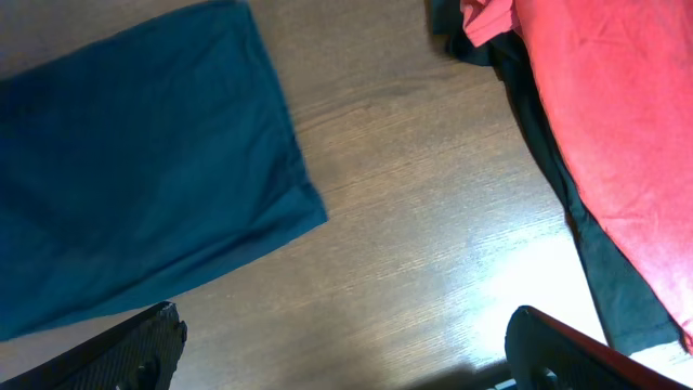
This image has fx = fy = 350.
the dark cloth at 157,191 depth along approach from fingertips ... 0.27 m
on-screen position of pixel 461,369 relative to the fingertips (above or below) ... below
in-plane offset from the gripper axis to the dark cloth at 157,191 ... left by 0.20 m, down by 0.08 m
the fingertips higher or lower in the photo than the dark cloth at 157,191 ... lower
